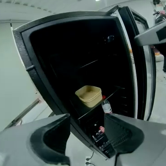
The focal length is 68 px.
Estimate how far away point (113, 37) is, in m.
0.266
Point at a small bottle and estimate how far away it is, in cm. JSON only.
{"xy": [107, 106], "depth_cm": 48.6}
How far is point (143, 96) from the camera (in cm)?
29.7
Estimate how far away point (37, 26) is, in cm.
11.9
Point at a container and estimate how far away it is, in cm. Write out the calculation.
Location: (88, 95)
Endpoints: (81, 101), (98, 87)
Span in the image = sqrt((98 - 81)**2 + (101 - 87)**2) = 22 px
Real span ~ 13.0 cm
Depth = focal length * real span / span in the image = 68 * 13.0 / 22 = 40.2 cm
